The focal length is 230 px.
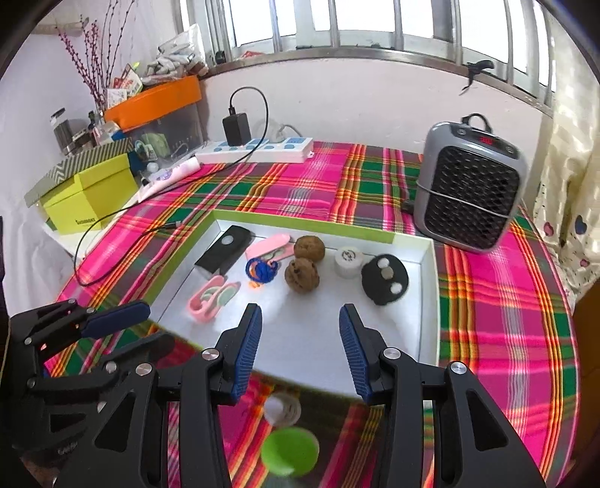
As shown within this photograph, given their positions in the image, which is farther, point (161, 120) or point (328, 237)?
point (161, 120)

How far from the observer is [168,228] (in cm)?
29.2

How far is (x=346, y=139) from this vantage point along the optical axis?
19.39 inches

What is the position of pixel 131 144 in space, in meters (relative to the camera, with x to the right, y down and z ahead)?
(-0.445, -0.287, 0.448)

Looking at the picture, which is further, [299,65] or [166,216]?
[299,65]

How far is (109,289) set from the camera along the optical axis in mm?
227

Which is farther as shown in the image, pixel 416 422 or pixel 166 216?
pixel 166 216

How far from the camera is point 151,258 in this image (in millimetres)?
259

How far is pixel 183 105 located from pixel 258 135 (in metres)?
0.221

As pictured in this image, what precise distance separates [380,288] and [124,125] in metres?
0.649

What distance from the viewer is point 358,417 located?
0.411 feet

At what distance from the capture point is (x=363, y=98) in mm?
412

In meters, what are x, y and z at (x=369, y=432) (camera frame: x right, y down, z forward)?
(0.048, 0.123, 0.117)

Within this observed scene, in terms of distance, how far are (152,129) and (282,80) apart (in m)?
0.331

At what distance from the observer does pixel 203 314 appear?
7.07 inches

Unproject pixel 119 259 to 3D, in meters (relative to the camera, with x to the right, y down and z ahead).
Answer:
(-0.265, 0.011, 0.266)

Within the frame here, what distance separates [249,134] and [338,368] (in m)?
0.452

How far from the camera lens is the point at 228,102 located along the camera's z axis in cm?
50.5

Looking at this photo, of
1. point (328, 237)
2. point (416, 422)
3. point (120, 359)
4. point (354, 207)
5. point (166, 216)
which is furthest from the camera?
point (166, 216)

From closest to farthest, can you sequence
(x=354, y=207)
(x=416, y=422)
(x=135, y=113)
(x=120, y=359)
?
(x=416, y=422), (x=120, y=359), (x=354, y=207), (x=135, y=113)

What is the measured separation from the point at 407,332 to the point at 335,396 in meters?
0.078

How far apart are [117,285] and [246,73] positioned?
53.5 centimetres

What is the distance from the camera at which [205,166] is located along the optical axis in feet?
1.453
